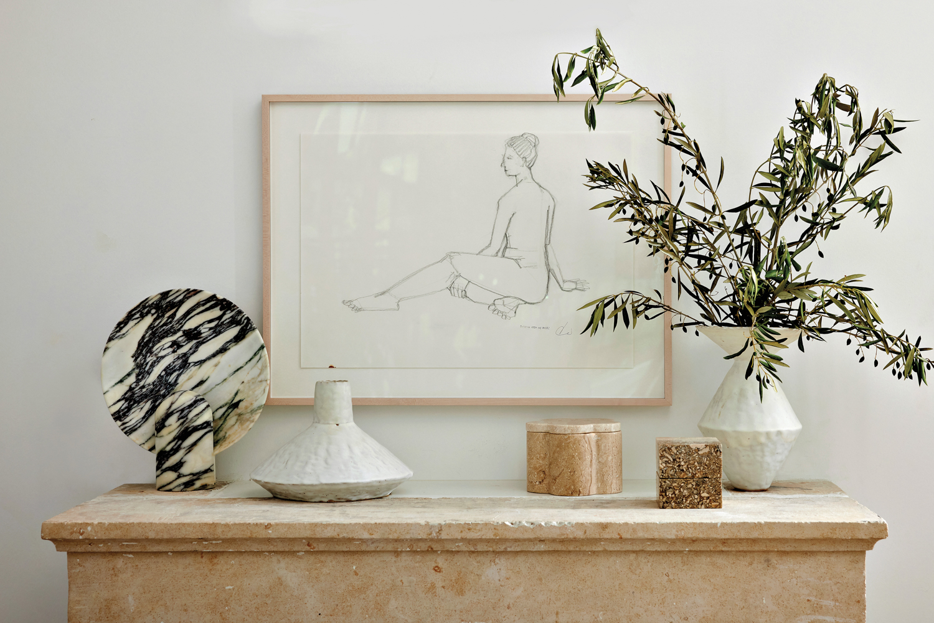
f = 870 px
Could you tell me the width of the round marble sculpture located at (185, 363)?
1ft
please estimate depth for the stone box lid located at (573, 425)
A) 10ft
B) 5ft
B) 5ft
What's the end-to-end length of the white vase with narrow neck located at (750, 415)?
1ft
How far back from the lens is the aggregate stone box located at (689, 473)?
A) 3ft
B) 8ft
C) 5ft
C) 5ft
